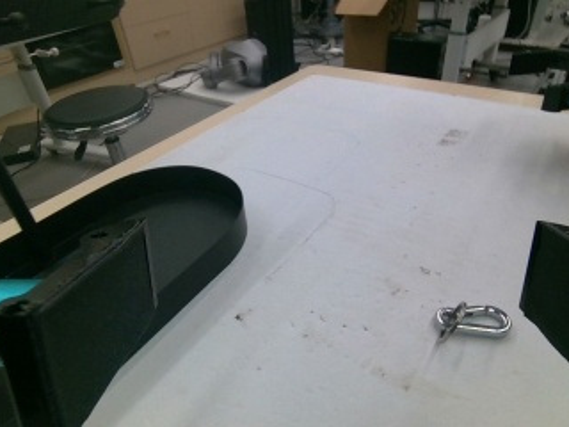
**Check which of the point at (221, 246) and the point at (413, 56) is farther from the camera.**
The point at (413, 56).

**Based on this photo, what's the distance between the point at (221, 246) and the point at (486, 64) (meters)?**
2.64 m.

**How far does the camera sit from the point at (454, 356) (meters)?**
0.24 m.

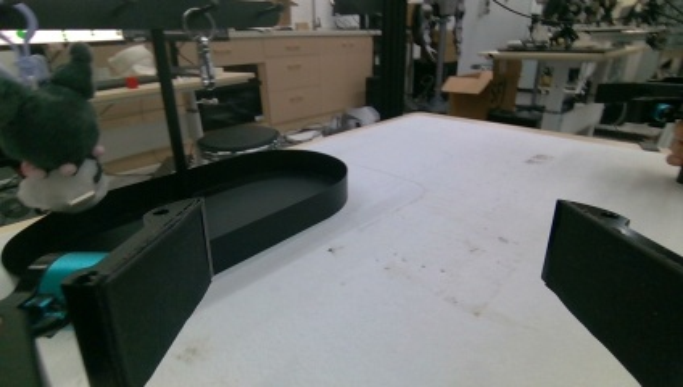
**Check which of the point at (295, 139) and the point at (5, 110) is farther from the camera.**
The point at (295, 139).

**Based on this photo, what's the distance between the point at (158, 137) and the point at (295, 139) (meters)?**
1.19 m.

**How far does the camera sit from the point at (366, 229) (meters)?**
0.32 m.

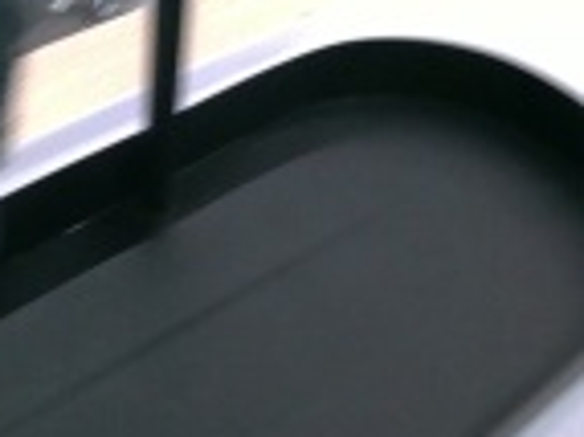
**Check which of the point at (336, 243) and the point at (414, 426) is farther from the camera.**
The point at (336, 243).

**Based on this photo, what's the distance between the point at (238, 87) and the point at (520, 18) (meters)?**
0.17 m.

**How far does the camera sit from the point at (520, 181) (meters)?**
0.36 m.

